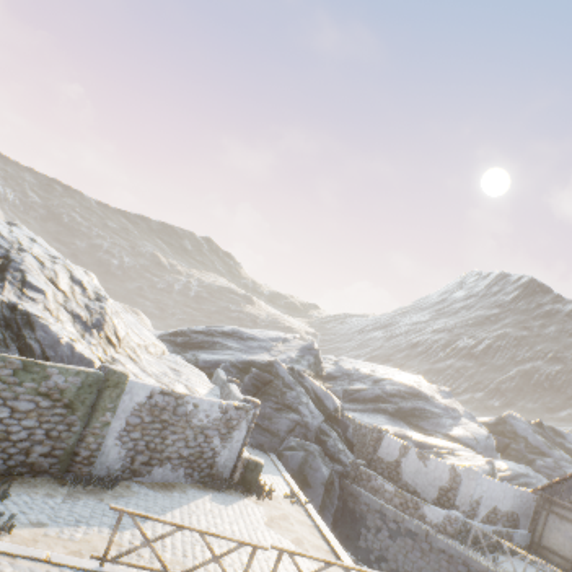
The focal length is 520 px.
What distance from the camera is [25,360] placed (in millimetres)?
13601

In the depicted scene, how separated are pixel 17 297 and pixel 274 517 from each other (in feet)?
39.7

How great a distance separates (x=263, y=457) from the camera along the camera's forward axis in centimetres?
2597

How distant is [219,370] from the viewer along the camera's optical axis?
101 ft

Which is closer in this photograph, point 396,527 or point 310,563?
point 310,563

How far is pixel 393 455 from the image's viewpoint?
26738 millimetres

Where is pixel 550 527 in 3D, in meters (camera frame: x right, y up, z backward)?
(13.08, -12.03, -23.94)

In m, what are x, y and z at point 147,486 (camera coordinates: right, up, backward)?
(-4.19, -6.27, -16.23)

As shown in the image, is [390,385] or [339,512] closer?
[339,512]

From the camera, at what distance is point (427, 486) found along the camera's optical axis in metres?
24.6

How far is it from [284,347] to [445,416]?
13961 mm

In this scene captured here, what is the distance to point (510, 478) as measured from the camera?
34.6 metres

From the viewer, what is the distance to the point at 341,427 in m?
29.8

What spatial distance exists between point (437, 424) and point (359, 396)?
6432mm

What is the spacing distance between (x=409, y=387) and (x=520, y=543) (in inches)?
673

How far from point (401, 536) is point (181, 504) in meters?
12.6

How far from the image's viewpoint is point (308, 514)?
734 inches

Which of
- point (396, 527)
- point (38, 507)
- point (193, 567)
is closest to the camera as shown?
point (193, 567)

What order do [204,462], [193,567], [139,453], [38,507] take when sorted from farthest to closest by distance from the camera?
1. [204,462]
2. [139,453]
3. [38,507]
4. [193,567]

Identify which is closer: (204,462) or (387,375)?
(204,462)

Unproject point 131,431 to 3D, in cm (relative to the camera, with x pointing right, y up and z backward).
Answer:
(-457, -445, -1596)

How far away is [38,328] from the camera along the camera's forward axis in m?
16.6

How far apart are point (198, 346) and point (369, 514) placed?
17830 millimetres
